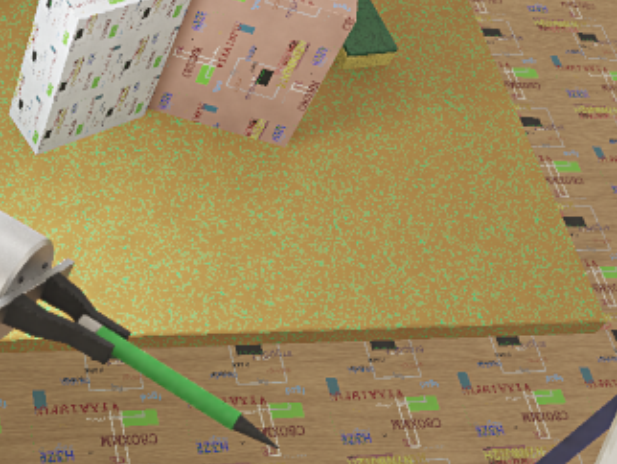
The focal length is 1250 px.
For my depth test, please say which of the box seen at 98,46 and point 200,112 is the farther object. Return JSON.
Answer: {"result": "point 200,112"}
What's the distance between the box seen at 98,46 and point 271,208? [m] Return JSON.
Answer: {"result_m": 0.28}
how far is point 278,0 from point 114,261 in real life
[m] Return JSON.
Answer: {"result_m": 0.31}
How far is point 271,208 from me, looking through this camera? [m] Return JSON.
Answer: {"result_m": 1.37}
